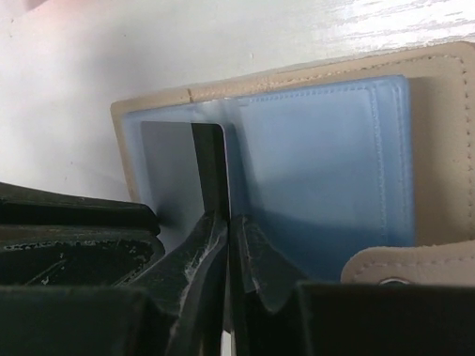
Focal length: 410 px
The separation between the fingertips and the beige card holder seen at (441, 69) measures 0.086 metres.
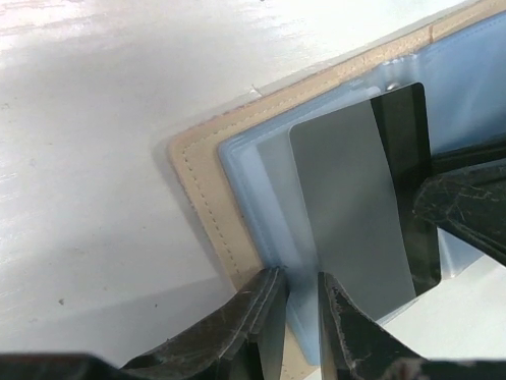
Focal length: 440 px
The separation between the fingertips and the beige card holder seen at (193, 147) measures 0.055 metres.
